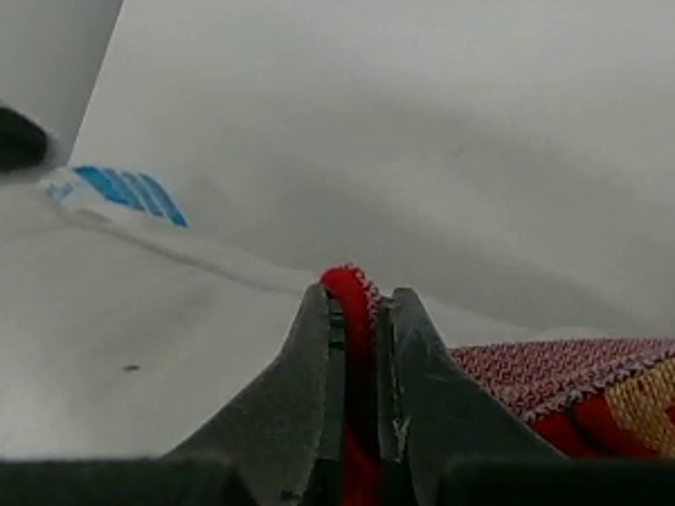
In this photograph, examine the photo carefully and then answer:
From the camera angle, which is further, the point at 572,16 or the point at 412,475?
the point at 572,16

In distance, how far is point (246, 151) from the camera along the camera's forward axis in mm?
552

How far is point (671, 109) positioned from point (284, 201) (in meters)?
0.24

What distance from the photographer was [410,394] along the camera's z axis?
3.81 inches

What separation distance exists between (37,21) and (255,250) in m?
0.35

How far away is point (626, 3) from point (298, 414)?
346 millimetres

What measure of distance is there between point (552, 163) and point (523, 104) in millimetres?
34

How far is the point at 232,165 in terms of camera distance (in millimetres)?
558

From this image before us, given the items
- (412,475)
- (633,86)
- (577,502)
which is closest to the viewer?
(577,502)

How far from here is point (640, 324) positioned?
364 mm

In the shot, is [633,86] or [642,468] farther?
[633,86]

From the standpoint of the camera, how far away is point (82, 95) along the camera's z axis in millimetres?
789

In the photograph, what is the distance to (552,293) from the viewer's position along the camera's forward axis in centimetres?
39.4

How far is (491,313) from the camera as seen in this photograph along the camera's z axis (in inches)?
16.40

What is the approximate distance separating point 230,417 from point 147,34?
0.60 meters

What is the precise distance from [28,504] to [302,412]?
59 millimetres

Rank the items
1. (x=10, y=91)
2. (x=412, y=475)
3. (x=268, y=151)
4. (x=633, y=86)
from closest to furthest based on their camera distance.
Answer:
1. (x=412, y=475)
2. (x=633, y=86)
3. (x=268, y=151)
4. (x=10, y=91)

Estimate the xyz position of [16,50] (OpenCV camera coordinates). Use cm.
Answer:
(-26.8, -17.0, 73.7)

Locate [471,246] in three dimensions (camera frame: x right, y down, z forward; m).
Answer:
(0.065, -0.004, 0.428)

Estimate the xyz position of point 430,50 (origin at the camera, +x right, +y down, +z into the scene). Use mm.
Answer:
(49, -107, 460)

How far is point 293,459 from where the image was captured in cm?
8.0

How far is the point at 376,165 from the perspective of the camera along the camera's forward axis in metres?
0.48

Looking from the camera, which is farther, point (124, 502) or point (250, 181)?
point (250, 181)
